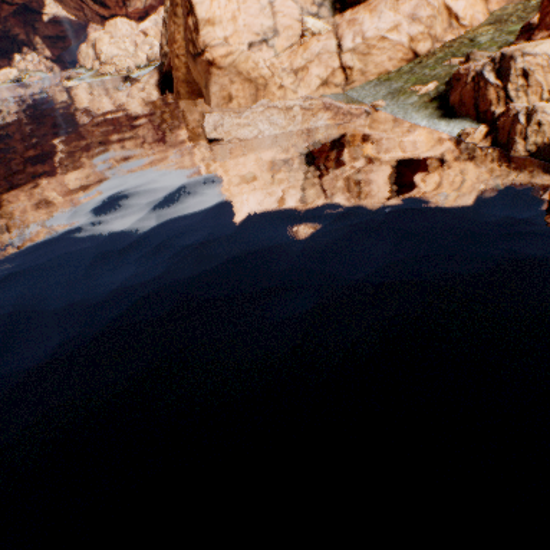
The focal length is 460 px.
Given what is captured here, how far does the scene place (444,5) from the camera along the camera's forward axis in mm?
45036

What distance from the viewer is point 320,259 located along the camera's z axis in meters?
17.1

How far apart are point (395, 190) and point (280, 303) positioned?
1019 centimetres

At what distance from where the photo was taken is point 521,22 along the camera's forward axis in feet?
132

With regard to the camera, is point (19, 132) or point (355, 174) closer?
point (355, 174)

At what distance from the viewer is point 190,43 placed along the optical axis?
4840 centimetres

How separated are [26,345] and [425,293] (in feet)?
41.7

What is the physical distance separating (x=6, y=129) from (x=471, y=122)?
5036 centimetres

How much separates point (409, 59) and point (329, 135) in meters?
18.4

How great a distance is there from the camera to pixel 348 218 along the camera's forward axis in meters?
19.8

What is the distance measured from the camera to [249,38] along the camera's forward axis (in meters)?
49.1

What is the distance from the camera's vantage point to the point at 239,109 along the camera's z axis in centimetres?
4458

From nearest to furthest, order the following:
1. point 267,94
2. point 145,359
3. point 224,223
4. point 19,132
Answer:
1. point 145,359
2. point 224,223
3. point 267,94
4. point 19,132

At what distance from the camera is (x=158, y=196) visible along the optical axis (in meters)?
25.5

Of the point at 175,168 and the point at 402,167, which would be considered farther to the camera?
the point at 175,168

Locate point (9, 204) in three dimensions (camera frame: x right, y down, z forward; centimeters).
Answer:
(-1618, -434, 2738)

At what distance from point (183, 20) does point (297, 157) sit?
104ft

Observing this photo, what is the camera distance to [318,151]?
2895 cm

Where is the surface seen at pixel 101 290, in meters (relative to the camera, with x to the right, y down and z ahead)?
(-6.47, 0.54, 17.04)

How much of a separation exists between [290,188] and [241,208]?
314 cm

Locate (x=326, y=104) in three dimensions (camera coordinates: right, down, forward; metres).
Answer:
(3.99, -13.24, 34.70)

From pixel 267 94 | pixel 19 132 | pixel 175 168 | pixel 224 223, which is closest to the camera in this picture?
pixel 224 223

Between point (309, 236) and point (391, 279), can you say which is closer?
point (391, 279)
